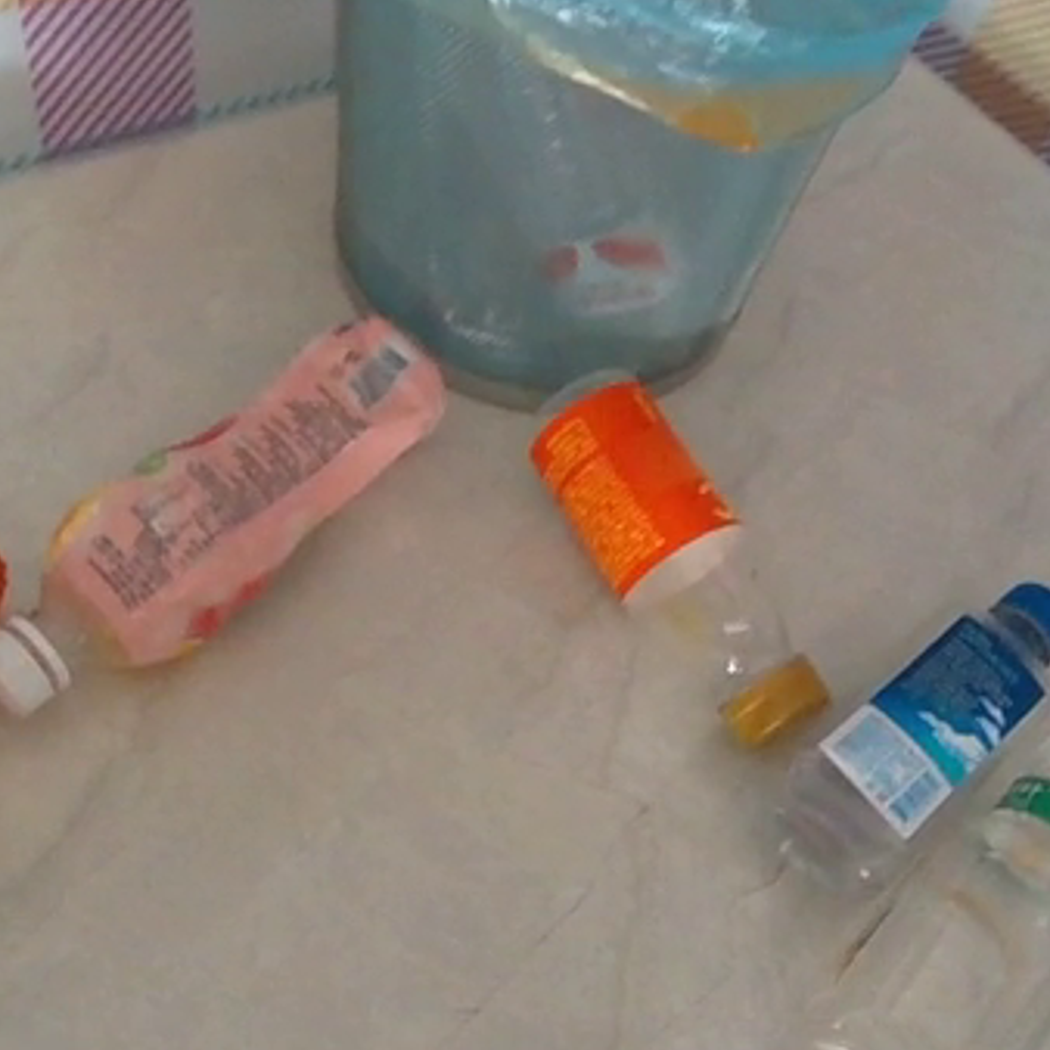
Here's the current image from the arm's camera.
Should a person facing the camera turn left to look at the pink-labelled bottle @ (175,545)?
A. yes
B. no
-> B
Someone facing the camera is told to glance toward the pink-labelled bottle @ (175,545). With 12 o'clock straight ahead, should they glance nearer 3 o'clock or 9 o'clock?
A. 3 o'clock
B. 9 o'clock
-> A
